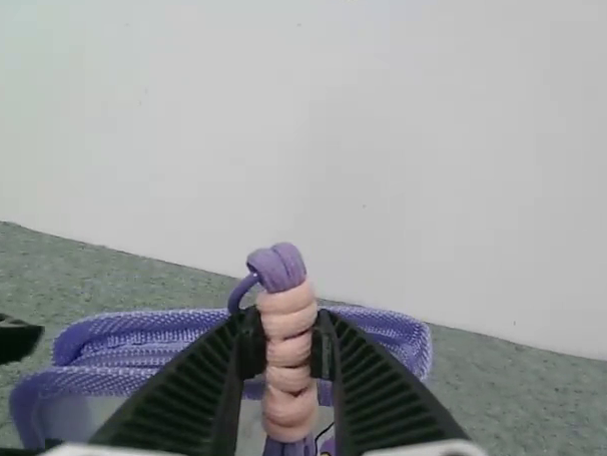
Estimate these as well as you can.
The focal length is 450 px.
Q1. Find the real distance, not the image one, between pixel (588, 95) and pixel (214, 362).
A1. roughly 0.511 m

Q2. Need to know the nearer one: pixel (135, 325) or pixel (424, 394).
A2. pixel (424, 394)

Q3. which one is more distant pixel (170, 92) or pixel (386, 293)
A3. pixel (386, 293)

Q4. Not the pixel distance, the real one: how far is pixel (204, 297) from pixel (170, 92)?
A4. roughly 0.223 m

Q5. So how far away from us is pixel (588, 95) in this picture?
A5. roughly 0.464 m

Q6. Pixel (204, 297) vs pixel (214, 362): is the first one nearer the camera?
A6. no

